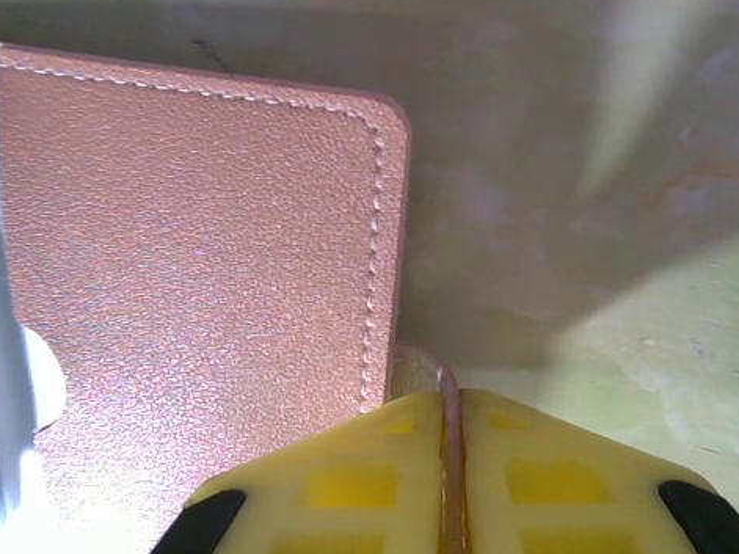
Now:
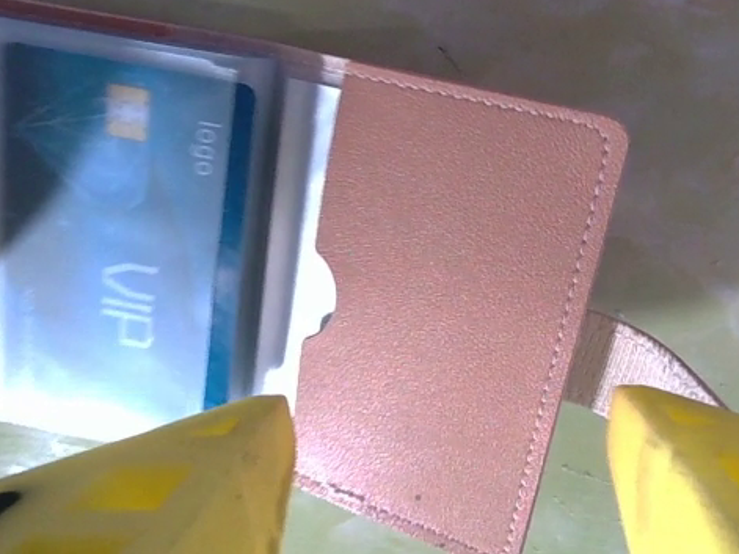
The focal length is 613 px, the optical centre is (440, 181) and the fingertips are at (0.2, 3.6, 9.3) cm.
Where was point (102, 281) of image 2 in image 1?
out of view
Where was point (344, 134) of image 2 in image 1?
[14, 155]
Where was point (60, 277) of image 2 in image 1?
out of view
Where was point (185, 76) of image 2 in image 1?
out of view
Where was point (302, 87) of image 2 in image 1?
out of view
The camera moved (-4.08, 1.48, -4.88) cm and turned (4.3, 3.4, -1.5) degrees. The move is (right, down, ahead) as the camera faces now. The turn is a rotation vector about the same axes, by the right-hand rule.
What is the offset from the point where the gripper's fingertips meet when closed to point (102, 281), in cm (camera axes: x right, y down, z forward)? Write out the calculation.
Same point in image 1: out of view, so can't triangulate
Depth ≈ 13.6 cm
Right of the camera = (x - centre x) × depth / focal length = (102 - 440) × 13.6 / 613 = -7.5 cm
Down from the camera = (y - centre y) × depth / focal length = (281 - 181) × 13.6 / 613 = 2.2 cm
From the fingertips = (right, down, depth) - fingertips = (-7.5, 2.2, 13.6) - (0.2, 3.6, 9.3) = (-7.7, -1.4, 4.3) cm
Between the fingers? no
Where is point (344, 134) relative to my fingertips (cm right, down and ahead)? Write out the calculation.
Same point in image 1: (14, 155)
Lens distortion: small
Corrected for the turn = (14, 155) rotated by (-4.3, -3.4, 1.5) degrees = (-42, 189)
Disparity in x = -42 - 344 = -386 px
Pixels from centre = -42 - 440 = -482 px
Depth = (focal length × move right - pixels from centre × move ahead) / disparity = (613 × (-4.08) - (-482) × (-4.88)) / (-386) = (-2501.04 - 2352.16) / (-386) = -4853.2 / (-386) = 12.6 cm
Right of the camera = (x - centre x) × depth / focal length = (344 - 440) × 12.6 / 613 = -2.0 cm
Down from the camera = (y - centre y) × depth / focal length = (134 - 181) × 12.6 / 613 = -1.0 cm
From the fingertips = (right, down, depth) - fingertips = (-2.0, -1.0, 12.6) - (0.2, 3.6, 9.3) = (-2.2, -4.6, 3.3) cm
Between the fingers? no
